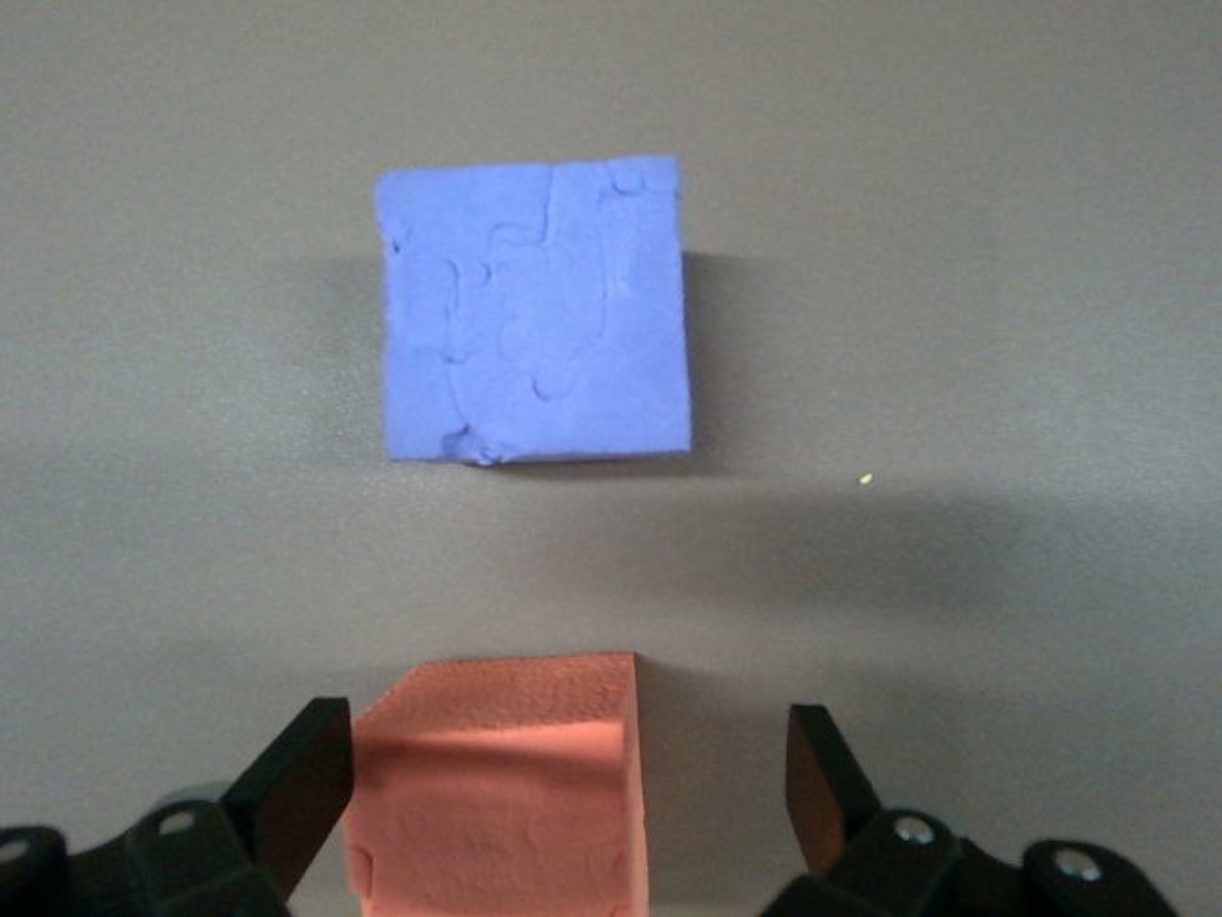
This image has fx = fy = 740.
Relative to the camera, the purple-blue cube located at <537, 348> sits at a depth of 149 mm.
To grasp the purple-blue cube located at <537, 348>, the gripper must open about 60 mm.
